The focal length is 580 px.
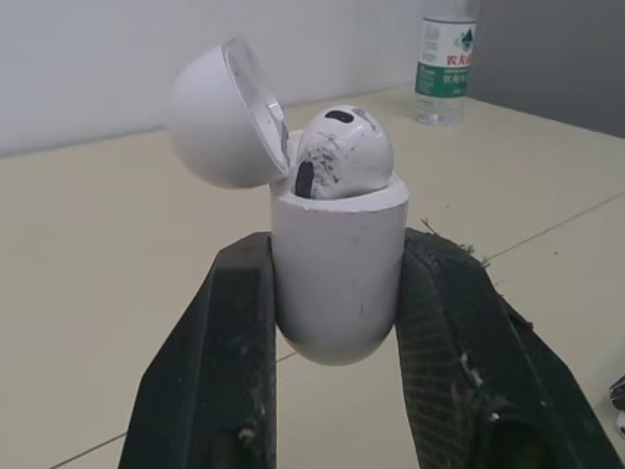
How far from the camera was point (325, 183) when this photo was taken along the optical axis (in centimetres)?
7.9

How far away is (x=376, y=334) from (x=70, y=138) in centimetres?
58.4

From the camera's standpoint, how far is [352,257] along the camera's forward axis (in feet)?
0.261

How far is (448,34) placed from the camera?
2.168 feet

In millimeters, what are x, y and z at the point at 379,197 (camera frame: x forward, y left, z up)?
(80, -9, 5)

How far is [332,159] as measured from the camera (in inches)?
3.09

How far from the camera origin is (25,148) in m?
0.568

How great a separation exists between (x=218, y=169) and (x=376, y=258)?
2.5cm

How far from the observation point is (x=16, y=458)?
9.48 inches

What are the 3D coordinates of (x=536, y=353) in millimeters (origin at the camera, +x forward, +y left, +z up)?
(67, -25, -14)

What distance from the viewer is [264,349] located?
6.7 centimetres

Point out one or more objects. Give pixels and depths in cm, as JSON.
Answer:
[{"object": "earbud case", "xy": [334, 274], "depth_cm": 8.1}]

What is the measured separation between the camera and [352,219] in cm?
7.7

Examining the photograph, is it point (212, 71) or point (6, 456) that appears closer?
point (212, 71)

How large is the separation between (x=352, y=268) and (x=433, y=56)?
0.648m

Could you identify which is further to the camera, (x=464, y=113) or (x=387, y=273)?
(x=464, y=113)

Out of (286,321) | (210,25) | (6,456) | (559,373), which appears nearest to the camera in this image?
(559,373)

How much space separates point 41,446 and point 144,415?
8.67 inches
